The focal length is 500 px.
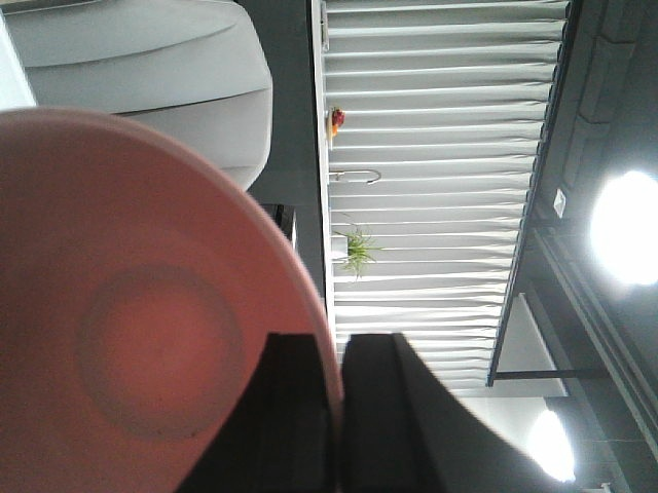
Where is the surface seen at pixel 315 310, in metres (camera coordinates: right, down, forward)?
(-0.002, 0.015, 0.101)

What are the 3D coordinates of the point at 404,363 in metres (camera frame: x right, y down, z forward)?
(0.015, 0.024, 0.095)

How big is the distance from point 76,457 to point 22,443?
1.6 cm

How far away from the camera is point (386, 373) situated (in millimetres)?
95

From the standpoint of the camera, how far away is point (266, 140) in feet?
3.574

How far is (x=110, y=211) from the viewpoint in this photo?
0.480ft

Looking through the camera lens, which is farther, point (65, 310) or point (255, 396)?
point (65, 310)

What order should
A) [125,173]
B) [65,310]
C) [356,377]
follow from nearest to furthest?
[356,377]
[125,173]
[65,310]

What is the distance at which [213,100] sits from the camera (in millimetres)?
1022

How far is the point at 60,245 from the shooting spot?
5.98 inches

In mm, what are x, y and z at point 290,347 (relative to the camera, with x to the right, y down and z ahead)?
(-7, 23, 102)

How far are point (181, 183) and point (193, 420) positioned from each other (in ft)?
0.260

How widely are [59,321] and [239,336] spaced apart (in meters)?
0.057

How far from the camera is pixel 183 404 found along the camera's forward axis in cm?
16.3

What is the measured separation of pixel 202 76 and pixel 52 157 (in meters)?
0.904

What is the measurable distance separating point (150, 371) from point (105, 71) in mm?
883

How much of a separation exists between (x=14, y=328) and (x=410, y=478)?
0.133 metres

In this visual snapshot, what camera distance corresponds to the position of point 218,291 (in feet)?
0.518

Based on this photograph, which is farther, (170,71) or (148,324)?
(170,71)

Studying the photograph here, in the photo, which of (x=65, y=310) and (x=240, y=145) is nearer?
(x=65, y=310)

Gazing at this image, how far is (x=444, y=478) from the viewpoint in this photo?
0.220 ft

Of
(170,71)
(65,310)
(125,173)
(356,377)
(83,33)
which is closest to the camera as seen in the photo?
(356,377)

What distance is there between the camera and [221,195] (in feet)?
0.412
